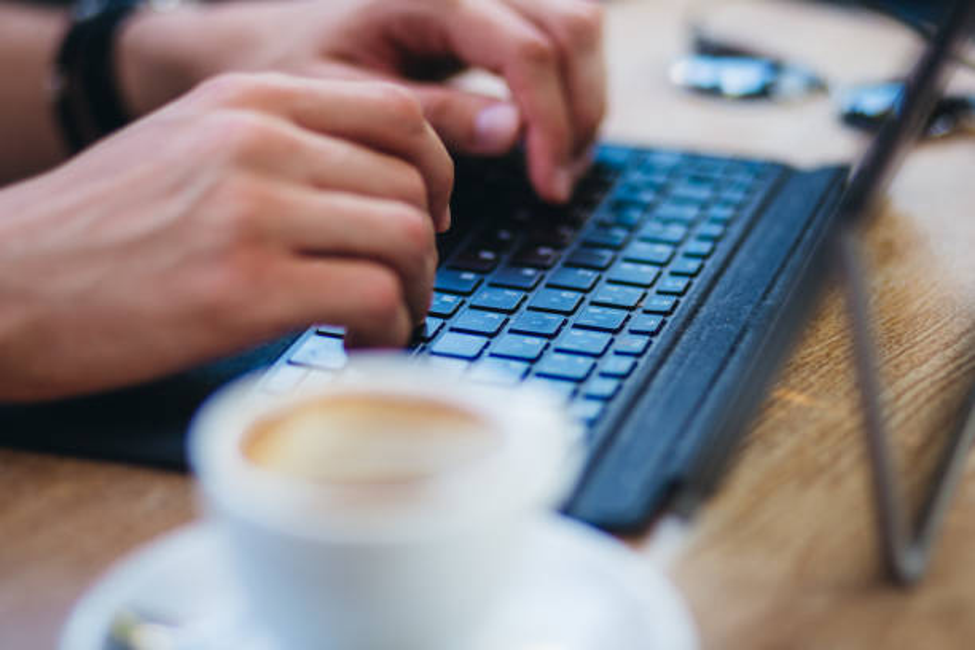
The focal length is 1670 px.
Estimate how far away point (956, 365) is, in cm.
57.4
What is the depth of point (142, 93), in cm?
89.4
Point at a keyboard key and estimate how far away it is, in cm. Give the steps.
Position in the image: (321, 352)
Opposite edges: (292, 354), (344, 352)
Size in the image = √((344 - 292)² + (354 - 352)²) = 52 px
Physical size ≈ 1.7 cm
Depth = focal length × physical size / size in the image = 1670 × 1.7 / 52 = 54.6 cm
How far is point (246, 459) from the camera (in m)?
0.407
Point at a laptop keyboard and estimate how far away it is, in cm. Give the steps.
Position in the image: (571, 271)
Opposite edges: (265, 386), (776, 176)
Size in the image = √((776 - 265)² + (386 - 176)²) = 552 px
Physical size ≈ 20.9 cm
Depth = focal length × physical size / size in the image = 1670 × 20.9 / 552 = 63.2 cm
